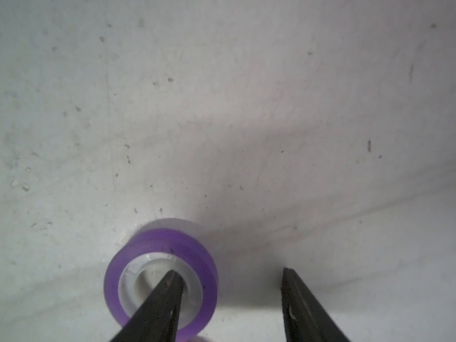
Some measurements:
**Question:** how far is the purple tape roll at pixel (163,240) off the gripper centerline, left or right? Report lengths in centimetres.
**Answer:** Left by 3.0 cm.

